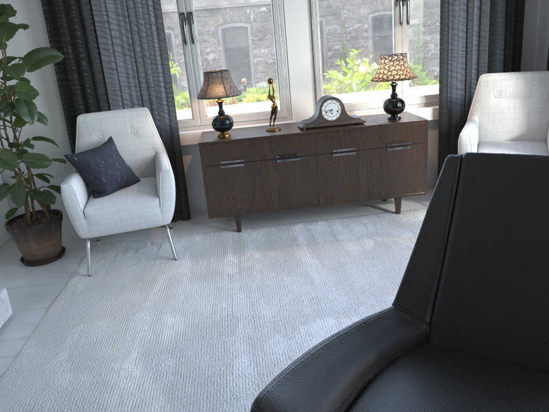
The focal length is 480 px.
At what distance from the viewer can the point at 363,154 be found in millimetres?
2921

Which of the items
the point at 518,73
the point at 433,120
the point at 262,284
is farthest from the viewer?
the point at 433,120

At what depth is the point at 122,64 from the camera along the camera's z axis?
299cm

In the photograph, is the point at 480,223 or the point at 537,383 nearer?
the point at 537,383

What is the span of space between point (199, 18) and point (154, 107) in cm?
65

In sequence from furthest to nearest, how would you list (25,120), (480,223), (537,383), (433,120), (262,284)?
(433,120), (25,120), (262,284), (480,223), (537,383)

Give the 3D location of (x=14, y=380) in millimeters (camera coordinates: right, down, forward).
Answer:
(-986, 734, 1800)

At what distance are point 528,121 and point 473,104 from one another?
0.35m

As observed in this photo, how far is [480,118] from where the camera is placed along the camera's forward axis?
10.4ft

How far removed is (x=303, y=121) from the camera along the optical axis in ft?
9.80

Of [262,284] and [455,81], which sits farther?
[455,81]

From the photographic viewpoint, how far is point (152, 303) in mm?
2267

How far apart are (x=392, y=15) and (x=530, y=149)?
1240 millimetres

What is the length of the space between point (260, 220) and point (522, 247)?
7.09 ft

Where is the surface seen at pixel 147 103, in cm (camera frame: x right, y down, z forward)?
(-81, -53, 303)

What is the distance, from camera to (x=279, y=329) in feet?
6.46

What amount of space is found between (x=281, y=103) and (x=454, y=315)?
2.27 meters

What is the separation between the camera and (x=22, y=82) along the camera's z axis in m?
2.40

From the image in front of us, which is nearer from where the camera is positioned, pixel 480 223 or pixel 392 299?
pixel 480 223

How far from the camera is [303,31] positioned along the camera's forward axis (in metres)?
3.16

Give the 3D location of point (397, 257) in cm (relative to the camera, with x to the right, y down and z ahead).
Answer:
(65, 37, 251)

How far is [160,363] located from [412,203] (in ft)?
6.87

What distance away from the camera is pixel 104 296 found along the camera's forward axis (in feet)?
7.77
